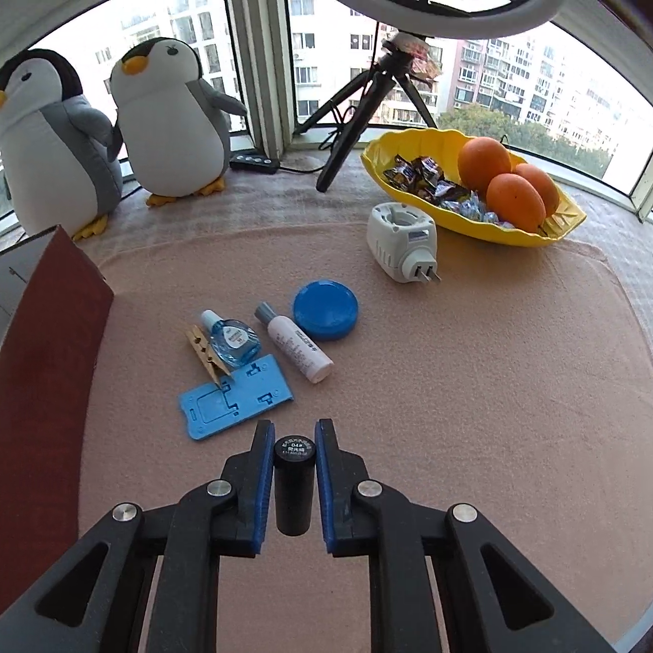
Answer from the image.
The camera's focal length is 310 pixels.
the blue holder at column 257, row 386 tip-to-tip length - 8 centimeters.
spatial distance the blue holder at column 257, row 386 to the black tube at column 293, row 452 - 11 centimeters.
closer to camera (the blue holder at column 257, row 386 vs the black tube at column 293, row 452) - The black tube.
